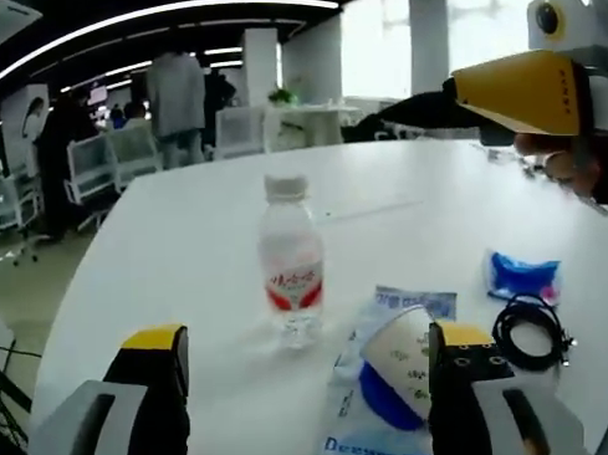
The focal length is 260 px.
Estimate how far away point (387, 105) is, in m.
2.76
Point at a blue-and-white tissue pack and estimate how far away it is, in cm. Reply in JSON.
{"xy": [356, 436], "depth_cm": 14.6}
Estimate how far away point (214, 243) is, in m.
0.44
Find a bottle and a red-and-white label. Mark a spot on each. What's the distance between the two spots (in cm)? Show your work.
Bottle: pixel (290, 241), depth ≈ 19.4 cm
Red-and-white label: pixel (292, 289), depth ≈ 20.5 cm
Gap in the image plane ≈ 3.9 cm
Depth gap = 20.5 − 19.4 = 1.1 cm
Total distance = √(gap in the image plane² + depth gap²) = √(3.9² + 1.1²) = 4.1 cm
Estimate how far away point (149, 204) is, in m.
0.61
